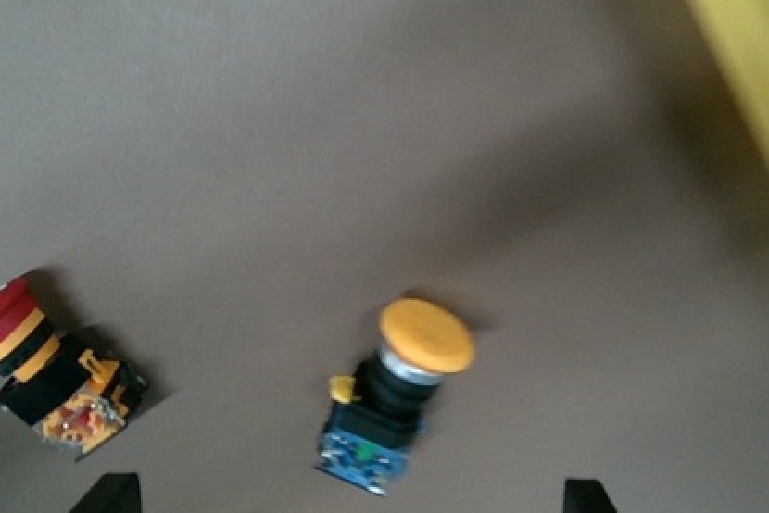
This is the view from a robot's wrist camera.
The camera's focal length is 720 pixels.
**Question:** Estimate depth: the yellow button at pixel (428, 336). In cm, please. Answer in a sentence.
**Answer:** Measured from the camera, the yellow button at pixel (428, 336) is 27.3 cm away.

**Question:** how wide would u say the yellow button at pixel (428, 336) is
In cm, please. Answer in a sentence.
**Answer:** The estimated width of the yellow button at pixel (428, 336) is 3.8 cm.

